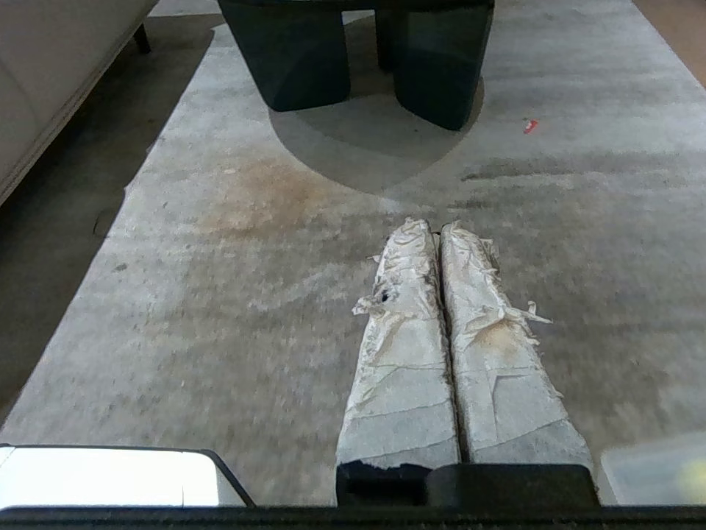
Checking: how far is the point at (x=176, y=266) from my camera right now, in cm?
101.2 cm
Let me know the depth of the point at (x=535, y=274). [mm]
874 mm
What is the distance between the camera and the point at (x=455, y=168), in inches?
43.5 in
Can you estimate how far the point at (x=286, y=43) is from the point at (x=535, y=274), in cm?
82.6 cm
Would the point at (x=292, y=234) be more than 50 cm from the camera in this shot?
Yes
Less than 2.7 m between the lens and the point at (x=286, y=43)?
Yes
